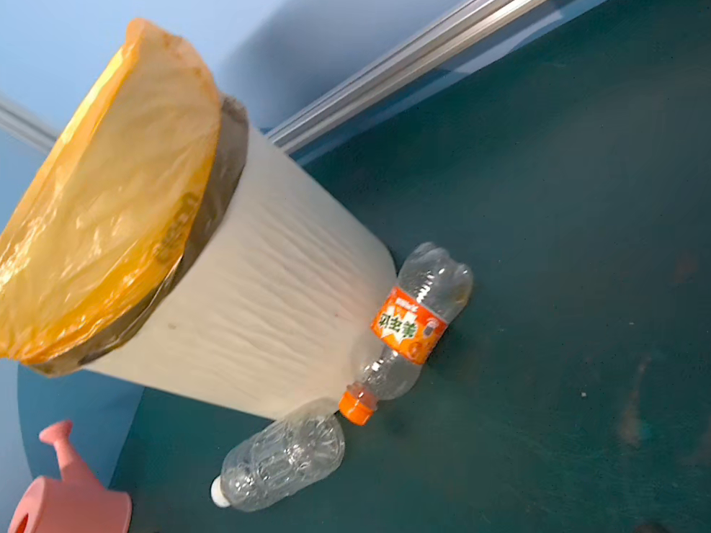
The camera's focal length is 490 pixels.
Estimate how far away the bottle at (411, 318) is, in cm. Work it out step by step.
True size ~ 15.5 cm
Edges: (346, 418), (451, 258)
Size in pixels = sqrt((451 - 346)**2 + (418 - 258)**2) = 191 px
Depth = focal length * true size / size in pixels = 490 * 15.5 / 191 = 39.8 cm
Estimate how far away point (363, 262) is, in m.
0.468
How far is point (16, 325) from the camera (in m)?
0.305
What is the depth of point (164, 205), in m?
0.316
